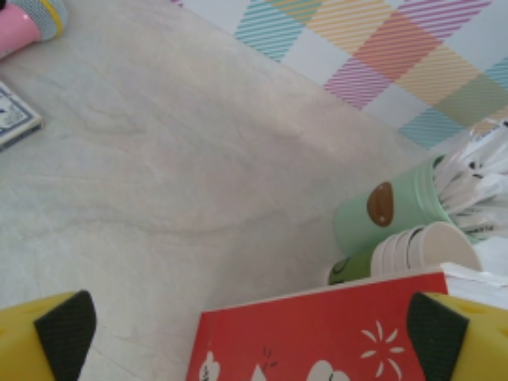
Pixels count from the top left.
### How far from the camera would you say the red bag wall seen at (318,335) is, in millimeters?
165 millimeters

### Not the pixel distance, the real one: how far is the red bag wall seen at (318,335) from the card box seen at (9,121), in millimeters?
330 millimeters

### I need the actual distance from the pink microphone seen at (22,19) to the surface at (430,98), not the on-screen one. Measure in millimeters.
581 millimeters

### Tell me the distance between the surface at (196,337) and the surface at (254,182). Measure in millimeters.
199 millimeters

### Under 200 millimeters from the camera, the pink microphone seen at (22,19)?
No

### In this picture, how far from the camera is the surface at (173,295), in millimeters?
323 millimeters

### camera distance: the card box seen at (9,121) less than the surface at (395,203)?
Yes

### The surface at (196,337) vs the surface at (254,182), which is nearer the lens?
The surface at (196,337)

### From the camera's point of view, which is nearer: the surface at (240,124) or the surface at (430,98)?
The surface at (240,124)

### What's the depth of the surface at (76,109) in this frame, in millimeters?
351 millimeters

